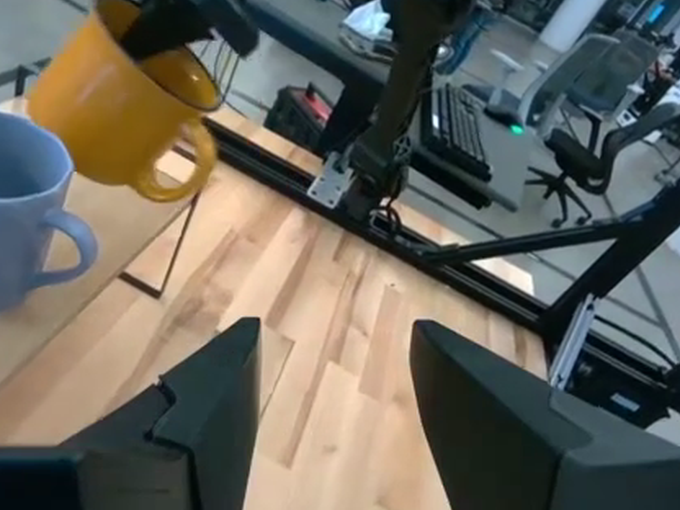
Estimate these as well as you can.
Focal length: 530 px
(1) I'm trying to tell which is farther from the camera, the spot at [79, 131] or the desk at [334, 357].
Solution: The desk at [334, 357].
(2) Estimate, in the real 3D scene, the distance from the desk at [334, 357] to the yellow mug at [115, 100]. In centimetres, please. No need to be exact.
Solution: 46 centimetres.
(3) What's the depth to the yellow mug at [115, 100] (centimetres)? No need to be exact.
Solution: 32 centimetres.
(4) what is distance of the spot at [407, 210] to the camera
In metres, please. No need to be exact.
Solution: 1.07 metres.
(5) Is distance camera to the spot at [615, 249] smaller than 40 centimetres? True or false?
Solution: False.
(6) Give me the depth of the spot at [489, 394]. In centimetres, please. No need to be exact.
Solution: 7 centimetres.
